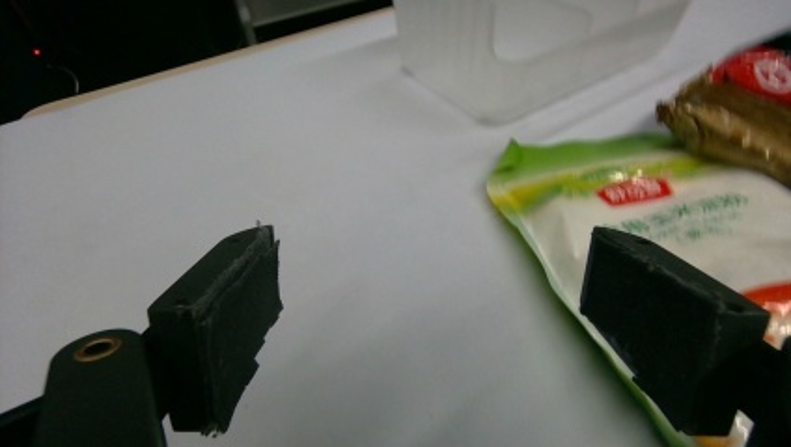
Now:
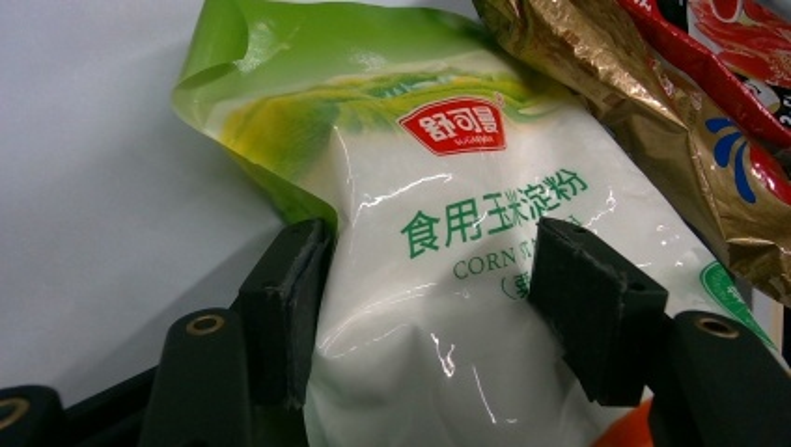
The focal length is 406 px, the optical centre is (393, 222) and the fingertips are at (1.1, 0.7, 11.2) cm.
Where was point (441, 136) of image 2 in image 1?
[616, 197]
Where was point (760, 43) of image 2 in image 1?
out of view
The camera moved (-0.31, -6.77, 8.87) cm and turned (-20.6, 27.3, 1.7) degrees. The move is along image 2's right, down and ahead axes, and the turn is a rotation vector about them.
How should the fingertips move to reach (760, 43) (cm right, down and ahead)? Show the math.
In image 1: out of view, so can't triangulate
Depth ~ 22.5 cm
Right of the camera ~ 20.5 cm
Down from the camera ~ -10.0 cm
Offset = (right, down, depth) - fingertips = (20.5, -10.0, 22.5) - (1.1, 0.7, 11.2) = (19.4, -10.7, 11.3) cm
Is that point where the fingertips would close? no
